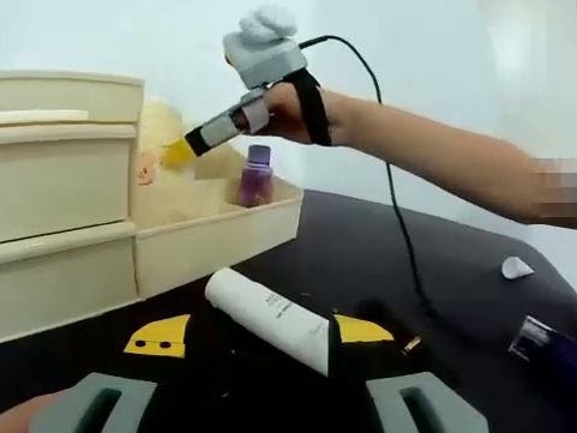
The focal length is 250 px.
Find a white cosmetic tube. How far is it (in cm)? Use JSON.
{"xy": [269, 316], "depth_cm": 13.6}
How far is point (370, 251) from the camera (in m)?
0.289
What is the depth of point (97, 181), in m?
0.122
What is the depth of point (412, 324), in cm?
14.8
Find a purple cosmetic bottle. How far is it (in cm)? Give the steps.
Pixel: (258, 178)
Opposite edges: (241, 175), (271, 176)
Apparent size = sqrt((271 - 241)^2 + (176 - 175)^2) = 30 px
Real size: about 3.4 cm
Distance = focal length * real size / apparent size = 250 * 3.4 / 30 = 28.3 cm
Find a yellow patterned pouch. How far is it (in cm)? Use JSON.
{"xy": [156, 145], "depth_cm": 27.0}
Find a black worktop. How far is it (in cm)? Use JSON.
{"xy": [443, 278], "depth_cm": 21.4}
